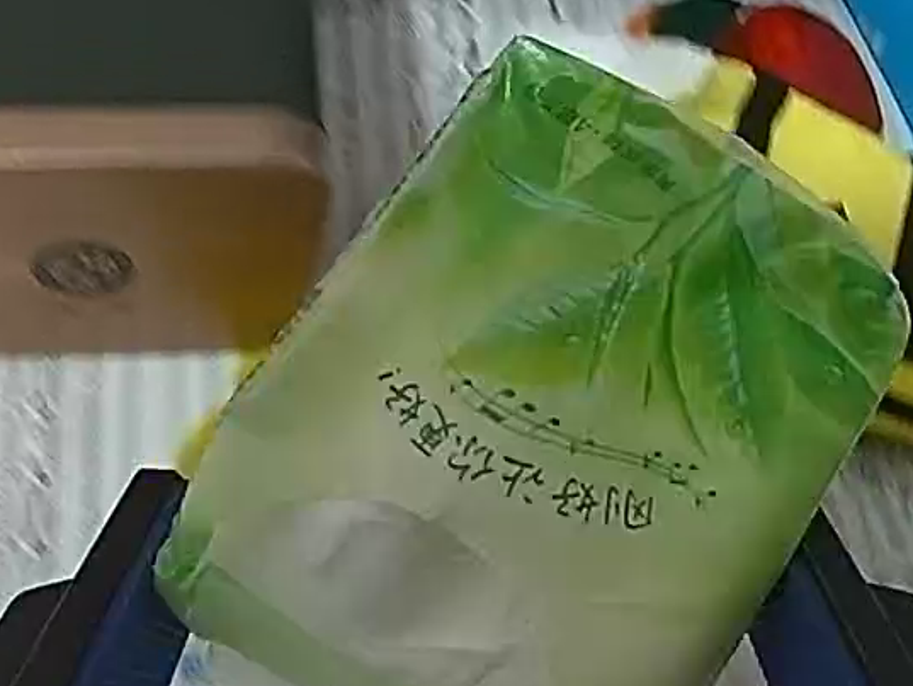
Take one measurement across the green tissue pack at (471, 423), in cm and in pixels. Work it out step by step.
Physical size ≈ 5.5 cm
Edge pixels: (303, 313), (758, 612)
Apparent size = √((758 - 303)² + (612 - 313)²) = 544 px
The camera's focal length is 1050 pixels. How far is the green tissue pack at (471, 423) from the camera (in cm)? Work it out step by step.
Distance from the camera = focal length × physical size / apparent size = 1050 × 5.5 / 544 = 10.6 cm
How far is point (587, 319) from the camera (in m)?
0.10
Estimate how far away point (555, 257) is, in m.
0.11
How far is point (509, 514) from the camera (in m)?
0.10
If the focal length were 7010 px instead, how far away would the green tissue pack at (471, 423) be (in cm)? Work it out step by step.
Distance from the camera = focal length × physical size / apparent size = 7010 × 5.5 / 544 = 70.9 cm
